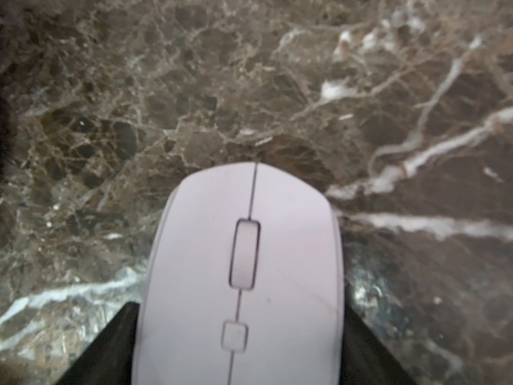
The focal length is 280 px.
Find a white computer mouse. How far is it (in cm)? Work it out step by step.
Location: (243, 311)
Edge pixels: (146, 285), (343, 285)
Span in the image = 343 - 146 = 197 px
True span: about 5.4 cm
Distance = focal length * true span / span in the image = 280 * 5.4 / 197 = 7.7 cm
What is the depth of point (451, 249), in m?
0.09
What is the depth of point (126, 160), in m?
0.11
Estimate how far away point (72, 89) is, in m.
0.11
